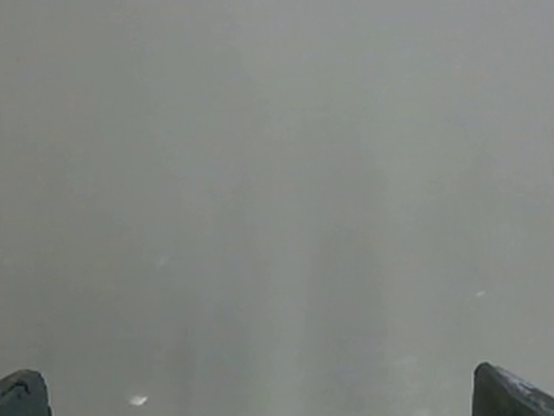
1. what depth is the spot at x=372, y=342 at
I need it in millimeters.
267
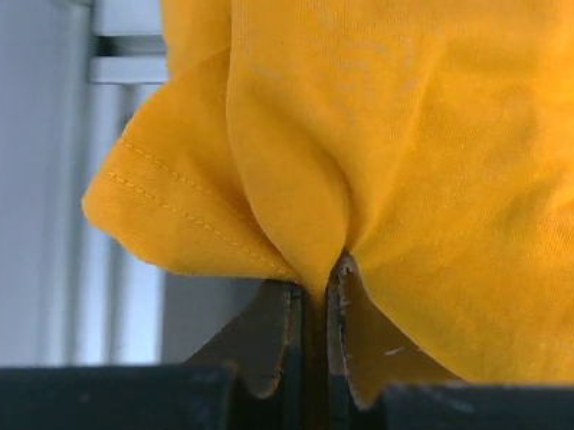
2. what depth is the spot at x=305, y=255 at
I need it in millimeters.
116
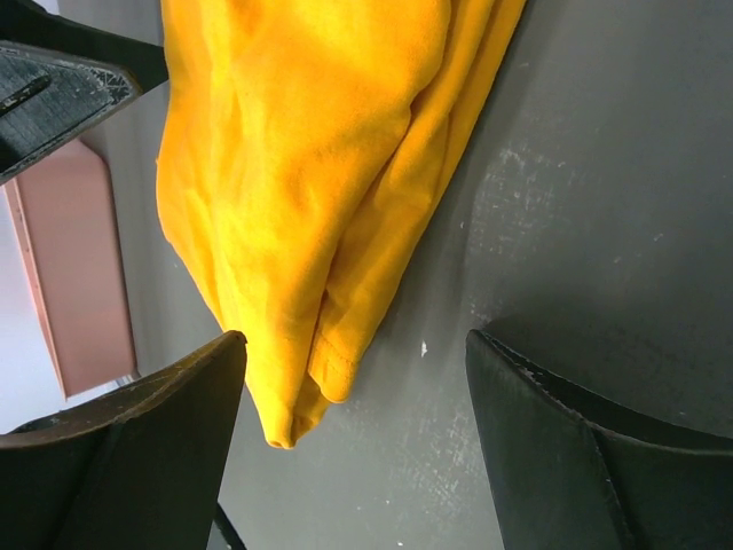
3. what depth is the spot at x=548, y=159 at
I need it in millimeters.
119
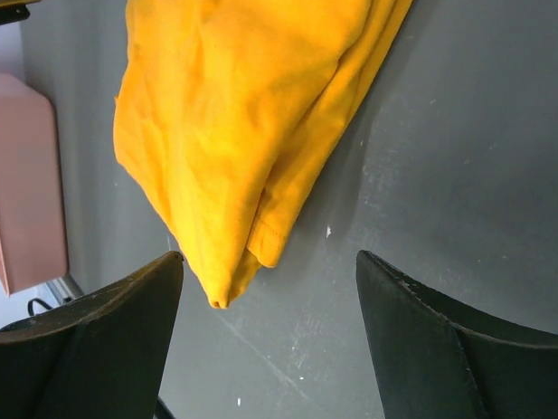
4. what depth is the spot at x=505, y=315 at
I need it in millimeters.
141
